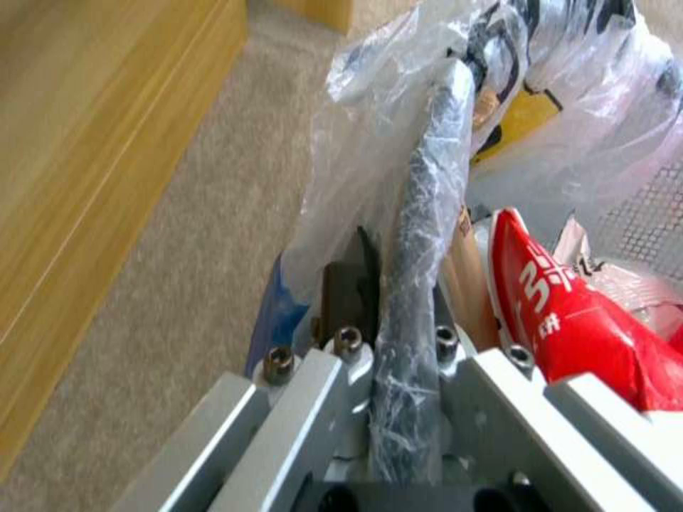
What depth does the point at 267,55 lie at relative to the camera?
1.873 feet

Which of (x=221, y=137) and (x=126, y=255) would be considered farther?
(x=221, y=137)

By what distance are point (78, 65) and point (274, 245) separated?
11.03 inches

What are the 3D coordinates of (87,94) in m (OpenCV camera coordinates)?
(-0.290, -0.143, 0.397)

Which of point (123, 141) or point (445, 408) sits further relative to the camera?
point (123, 141)

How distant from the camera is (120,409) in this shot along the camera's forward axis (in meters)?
0.36

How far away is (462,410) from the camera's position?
0.295ft

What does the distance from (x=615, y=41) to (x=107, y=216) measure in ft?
1.42

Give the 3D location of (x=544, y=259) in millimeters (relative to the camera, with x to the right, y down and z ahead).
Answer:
(72, 0, 121)

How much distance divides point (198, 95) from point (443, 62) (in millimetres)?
455

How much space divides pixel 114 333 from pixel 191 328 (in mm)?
81

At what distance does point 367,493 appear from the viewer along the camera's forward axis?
0.212ft

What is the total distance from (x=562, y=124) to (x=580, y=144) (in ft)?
0.05

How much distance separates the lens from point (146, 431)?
357 mm

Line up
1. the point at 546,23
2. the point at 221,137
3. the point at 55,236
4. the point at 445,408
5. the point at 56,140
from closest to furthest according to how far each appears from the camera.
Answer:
1. the point at 445,408
2. the point at 546,23
3. the point at 55,236
4. the point at 56,140
5. the point at 221,137

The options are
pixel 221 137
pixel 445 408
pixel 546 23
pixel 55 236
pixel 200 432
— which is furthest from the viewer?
pixel 221 137

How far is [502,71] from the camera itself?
0.12 m

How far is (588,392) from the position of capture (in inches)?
2.91

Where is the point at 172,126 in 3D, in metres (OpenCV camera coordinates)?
(-0.216, -0.129, 0.446)

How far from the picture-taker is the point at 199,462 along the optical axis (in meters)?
0.07

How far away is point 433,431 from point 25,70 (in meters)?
0.53

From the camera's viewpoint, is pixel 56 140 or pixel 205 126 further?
pixel 205 126

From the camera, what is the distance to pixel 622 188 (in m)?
0.17
